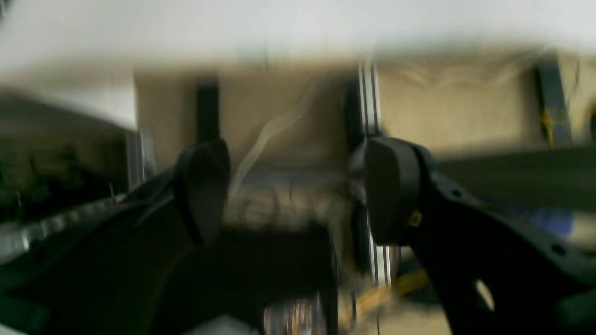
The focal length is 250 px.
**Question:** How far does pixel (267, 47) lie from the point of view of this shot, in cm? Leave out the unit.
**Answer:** 14.6

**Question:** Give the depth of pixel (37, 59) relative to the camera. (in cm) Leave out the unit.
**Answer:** 16.3

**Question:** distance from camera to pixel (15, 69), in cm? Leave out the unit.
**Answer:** 16.5

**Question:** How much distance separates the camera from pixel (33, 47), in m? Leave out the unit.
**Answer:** 0.163

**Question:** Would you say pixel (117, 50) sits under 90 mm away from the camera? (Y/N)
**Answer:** N

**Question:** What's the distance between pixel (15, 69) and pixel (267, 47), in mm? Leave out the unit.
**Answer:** 174

